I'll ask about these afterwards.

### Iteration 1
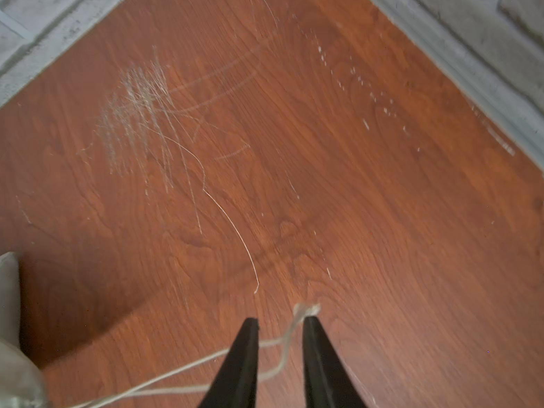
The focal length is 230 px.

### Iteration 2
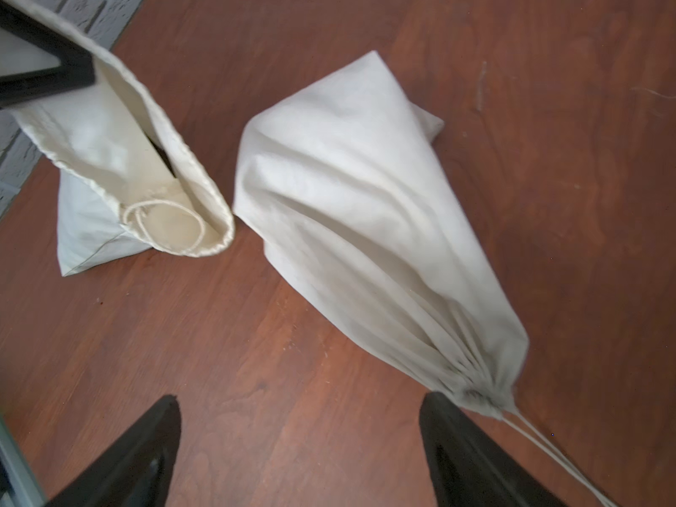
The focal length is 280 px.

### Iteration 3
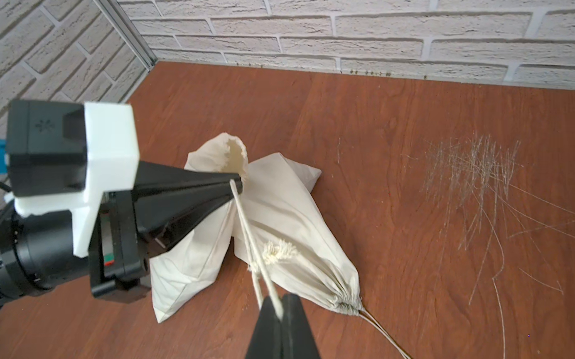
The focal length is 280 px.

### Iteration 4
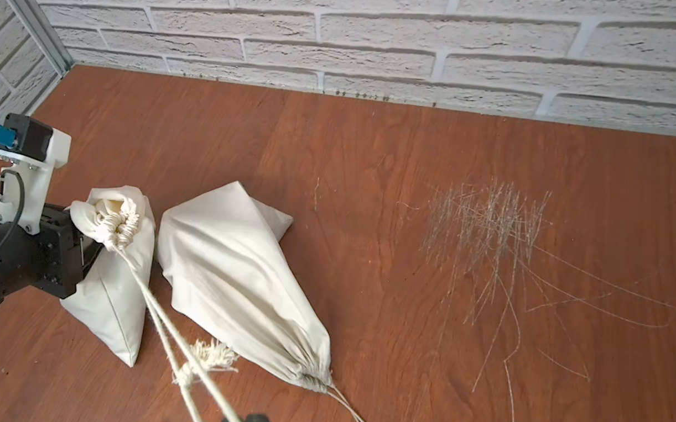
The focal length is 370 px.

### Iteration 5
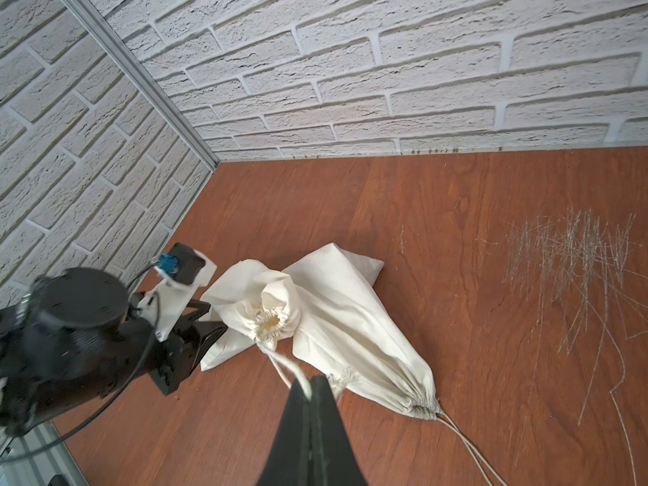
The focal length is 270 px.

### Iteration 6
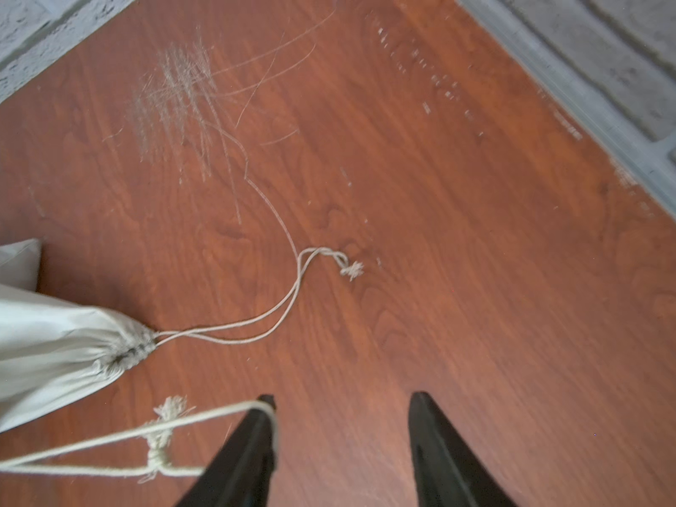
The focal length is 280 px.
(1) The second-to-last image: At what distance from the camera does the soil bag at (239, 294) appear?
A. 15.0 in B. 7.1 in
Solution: A.
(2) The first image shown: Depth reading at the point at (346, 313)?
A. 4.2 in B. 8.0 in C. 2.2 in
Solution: B.
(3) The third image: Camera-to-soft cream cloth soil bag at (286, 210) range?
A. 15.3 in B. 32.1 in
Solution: A.
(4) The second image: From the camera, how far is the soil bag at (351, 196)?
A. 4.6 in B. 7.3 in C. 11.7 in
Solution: B.
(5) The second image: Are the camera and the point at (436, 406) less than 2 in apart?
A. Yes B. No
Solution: B.
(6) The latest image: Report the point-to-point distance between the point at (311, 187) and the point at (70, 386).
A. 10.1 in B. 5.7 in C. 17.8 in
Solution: A.
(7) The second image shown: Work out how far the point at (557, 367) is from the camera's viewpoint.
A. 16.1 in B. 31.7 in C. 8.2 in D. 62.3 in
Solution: C.
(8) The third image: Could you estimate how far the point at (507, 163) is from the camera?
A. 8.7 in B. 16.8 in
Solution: B.
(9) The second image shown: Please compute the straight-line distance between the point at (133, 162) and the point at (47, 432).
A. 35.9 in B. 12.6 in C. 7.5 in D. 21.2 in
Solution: B.
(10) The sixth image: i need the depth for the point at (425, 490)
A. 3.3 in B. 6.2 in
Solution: A.
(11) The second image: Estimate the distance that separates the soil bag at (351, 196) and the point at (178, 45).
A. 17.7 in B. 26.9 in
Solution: A.
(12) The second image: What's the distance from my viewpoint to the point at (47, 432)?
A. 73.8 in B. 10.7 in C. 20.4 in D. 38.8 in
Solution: B.
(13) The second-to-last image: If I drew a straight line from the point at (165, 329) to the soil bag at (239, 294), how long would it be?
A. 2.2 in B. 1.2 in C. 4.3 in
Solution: C.
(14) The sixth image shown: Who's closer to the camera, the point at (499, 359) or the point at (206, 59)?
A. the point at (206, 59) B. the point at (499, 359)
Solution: B.
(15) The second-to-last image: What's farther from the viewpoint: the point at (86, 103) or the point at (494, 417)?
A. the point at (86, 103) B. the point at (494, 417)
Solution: A.
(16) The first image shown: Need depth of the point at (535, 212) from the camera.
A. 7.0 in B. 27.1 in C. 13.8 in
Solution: A.
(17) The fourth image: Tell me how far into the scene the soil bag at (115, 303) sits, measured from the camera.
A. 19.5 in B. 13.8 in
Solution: B.
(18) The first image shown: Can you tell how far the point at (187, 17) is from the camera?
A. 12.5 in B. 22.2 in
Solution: A.
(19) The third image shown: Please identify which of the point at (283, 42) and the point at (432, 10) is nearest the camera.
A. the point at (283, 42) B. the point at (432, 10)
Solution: B.
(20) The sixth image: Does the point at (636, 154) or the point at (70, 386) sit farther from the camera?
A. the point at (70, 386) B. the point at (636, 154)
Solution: A.
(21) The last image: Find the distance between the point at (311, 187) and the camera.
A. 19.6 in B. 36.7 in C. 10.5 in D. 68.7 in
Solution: C.
